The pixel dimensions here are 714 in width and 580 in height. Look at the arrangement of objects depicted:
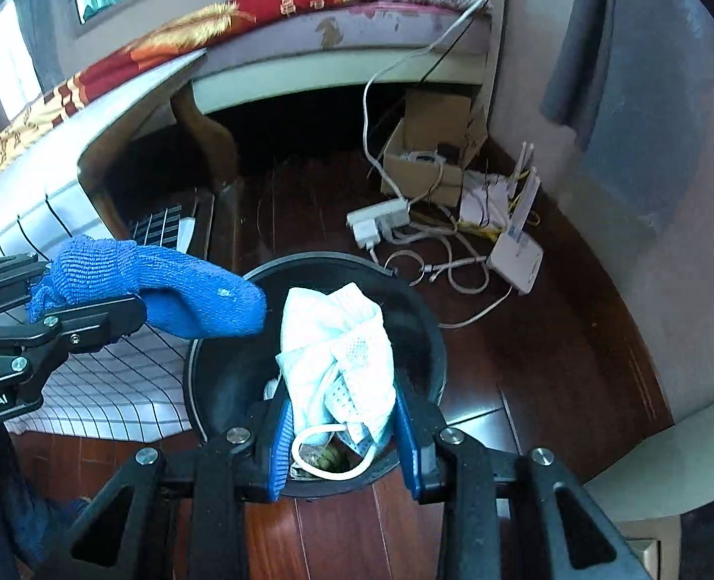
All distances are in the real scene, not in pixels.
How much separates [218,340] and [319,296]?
230 millimetres

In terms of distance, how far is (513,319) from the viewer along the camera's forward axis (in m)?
0.543

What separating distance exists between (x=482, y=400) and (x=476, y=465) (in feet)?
1.505

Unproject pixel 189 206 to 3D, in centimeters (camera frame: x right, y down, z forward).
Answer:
(-40.0, -20.4, 64.9)

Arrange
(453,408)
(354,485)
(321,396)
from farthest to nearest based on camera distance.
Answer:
(453,408), (354,485), (321,396)

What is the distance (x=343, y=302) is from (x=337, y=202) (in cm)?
67.4

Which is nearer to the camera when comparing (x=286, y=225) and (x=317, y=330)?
(x=317, y=330)

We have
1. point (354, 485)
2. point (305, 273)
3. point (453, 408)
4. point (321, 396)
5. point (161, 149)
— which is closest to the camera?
point (321, 396)

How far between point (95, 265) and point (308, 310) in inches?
3.73

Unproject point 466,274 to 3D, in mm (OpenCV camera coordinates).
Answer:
(223, -32, 604)

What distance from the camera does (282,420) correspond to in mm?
84

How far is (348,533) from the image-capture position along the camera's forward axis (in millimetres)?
348

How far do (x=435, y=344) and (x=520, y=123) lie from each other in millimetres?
737

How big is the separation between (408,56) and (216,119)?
0.525 metres

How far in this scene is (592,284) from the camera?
0.536 meters

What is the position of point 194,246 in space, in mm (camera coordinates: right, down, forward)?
(-331, -91, 567)

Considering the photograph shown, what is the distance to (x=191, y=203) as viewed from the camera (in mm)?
657

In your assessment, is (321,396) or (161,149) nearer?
(321,396)

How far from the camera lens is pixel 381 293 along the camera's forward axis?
32.3 cm

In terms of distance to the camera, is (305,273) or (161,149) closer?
(305,273)

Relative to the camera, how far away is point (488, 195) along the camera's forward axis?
2.258ft

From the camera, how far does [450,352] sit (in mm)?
514

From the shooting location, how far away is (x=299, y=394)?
0.315 feet
